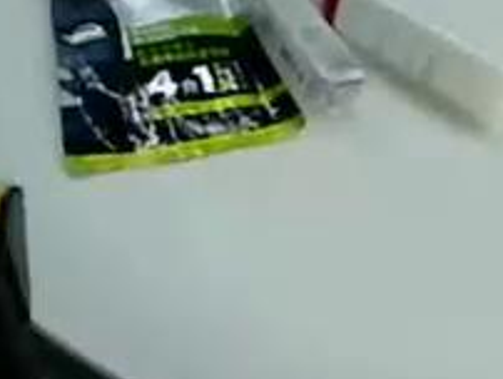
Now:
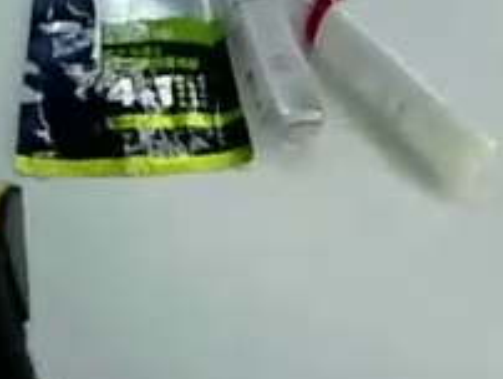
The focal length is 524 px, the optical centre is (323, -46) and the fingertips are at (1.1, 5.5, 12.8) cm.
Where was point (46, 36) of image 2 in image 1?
[72, 45]
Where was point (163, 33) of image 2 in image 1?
[189, 29]
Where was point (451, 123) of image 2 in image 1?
[480, 63]
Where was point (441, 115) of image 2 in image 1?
[472, 63]
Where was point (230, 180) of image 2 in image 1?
[282, 149]
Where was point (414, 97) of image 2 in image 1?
[443, 51]
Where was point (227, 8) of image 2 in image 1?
[246, 1]
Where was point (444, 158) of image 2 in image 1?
[477, 101]
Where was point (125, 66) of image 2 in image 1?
[160, 61]
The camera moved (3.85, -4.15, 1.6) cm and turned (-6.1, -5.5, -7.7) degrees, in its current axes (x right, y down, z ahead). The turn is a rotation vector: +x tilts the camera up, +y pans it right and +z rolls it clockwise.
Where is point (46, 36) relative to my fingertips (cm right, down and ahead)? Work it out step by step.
In image 1: (72, 45)
Lens distortion: too large to triangulate
Depth by eye ≈ 25.7 cm
Right of the camera ≈ -15.3 cm
Down from the camera ≈ 4.5 cm
Offset = (right, down, depth) − fingertips = (-15.3, 4.5, 25.7) − (1.1, 5.5, 12.8) = (-16.4, -1.0, 12.9) cm
Is that point where the fingertips would close? no
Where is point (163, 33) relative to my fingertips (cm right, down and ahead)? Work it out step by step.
In image 1: (189, 29)
Lens distortion: small
Without the rotation = (189, 29) rotated by (6.1, 5.5, 7.7) degrees = (237, -43)
Disparity in y = -43 − 33 = -76 px
Pixels from centre = -43 − (-46) = 3 px
Depth = (focal length × move down − pixels from centre × move ahead) ÷ disparity = (524 × (-4.15) − 3 × 1.6) ÷ (-76) = (-2174.6 − 4.8) ÷ (-76) = -2179.4 ÷ (-76) = 28.7 cm
Right of the camera ≈ -9.1 cm
Down from the camera ≈ 4.5 cm
Offset = (right, down, depth) − fingertips = (-9.1, 4.5, 28.7) − (1.1, 5.5, 12.8) = (-10.2, -1.0, 15.9) cm
Is that point where the fingertips would close? no
